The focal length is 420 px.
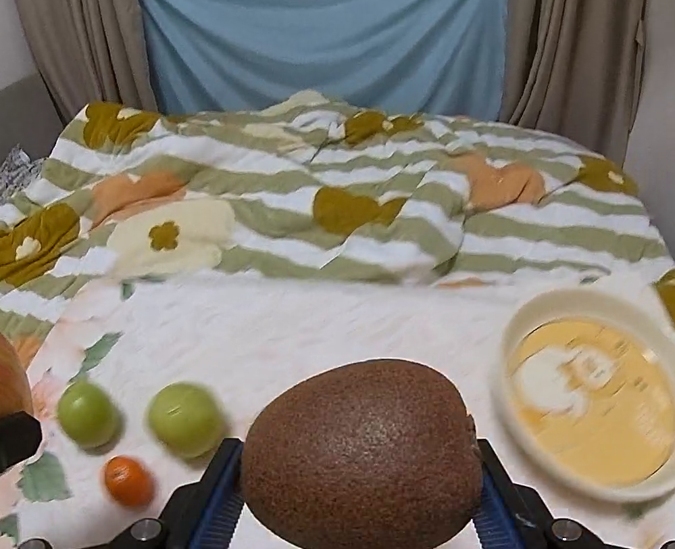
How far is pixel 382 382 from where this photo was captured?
0.098 m

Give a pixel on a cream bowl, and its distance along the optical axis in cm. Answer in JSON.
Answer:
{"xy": [600, 405], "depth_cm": 26.9}

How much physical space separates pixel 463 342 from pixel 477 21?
1337 millimetres

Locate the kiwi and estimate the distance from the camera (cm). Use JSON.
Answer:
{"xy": [363, 456], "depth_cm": 8.4}

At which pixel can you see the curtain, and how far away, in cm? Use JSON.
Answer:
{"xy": [324, 30], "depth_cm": 129.8}

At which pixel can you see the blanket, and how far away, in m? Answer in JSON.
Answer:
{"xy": [353, 204], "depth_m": 0.771}

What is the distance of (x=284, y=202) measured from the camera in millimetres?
807

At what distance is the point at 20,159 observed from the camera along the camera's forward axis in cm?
111.9

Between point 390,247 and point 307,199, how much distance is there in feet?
0.749

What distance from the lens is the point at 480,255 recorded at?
71.8 centimetres

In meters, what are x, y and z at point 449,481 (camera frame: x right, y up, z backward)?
(0.025, -0.046, -0.082)

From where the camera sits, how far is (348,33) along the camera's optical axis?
1295 mm

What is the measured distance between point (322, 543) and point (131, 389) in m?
0.297

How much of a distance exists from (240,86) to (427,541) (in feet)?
5.365

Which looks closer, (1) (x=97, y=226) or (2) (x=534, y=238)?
(2) (x=534, y=238)

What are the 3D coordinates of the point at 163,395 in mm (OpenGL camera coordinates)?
(-121, -79, -260)

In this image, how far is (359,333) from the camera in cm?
34.9

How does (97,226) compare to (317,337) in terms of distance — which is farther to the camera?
(97,226)

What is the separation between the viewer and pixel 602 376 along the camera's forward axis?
288mm

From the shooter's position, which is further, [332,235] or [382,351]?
[332,235]

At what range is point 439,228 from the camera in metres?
0.699
